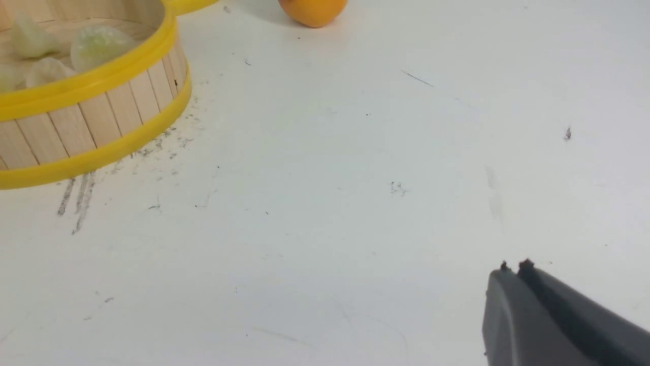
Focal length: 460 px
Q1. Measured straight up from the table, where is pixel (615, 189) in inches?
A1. Measured up from the table, pixel (615, 189) is at 0.0 inches.

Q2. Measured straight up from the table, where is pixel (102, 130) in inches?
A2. Measured up from the table, pixel (102, 130) is at 1.1 inches.

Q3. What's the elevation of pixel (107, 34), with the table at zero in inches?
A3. Measured up from the table, pixel (107, 34) is at 2.0 inches.

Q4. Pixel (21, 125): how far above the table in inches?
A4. Measured up from the table, pixel (21, 125) is at 1.9 inches.

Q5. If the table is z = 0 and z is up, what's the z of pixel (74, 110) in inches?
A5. Measured up from the table, pixel (74, 110) is at 2.0 inches.

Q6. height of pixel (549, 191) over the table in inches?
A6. Measured up from the table, pixel (549, 191) is at 0.0 inches.

